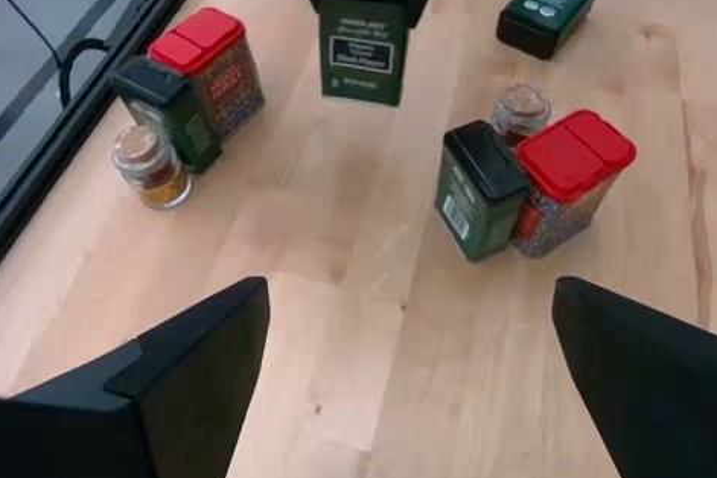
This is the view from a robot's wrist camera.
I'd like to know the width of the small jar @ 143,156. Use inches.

That'd be about 1.5 in.

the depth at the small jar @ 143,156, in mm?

Maybe 340 mm.

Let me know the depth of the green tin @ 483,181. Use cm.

I'd say 28.5 cm.

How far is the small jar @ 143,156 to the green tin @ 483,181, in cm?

Straight line: 22.9 cm.

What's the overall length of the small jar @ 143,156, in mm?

65 mm or so.

